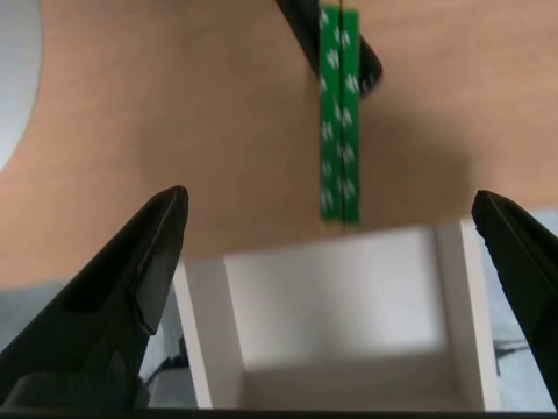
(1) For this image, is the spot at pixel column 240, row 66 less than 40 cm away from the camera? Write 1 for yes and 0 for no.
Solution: 1
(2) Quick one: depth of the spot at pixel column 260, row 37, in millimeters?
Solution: I'd say 180 mm.
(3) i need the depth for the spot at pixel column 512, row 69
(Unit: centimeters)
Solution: I'd say 16.2 cm.
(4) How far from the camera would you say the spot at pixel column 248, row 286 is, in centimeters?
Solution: About 60.0 cm from the camera.
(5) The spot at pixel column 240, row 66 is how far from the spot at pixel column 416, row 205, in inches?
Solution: roughly 4.2 in
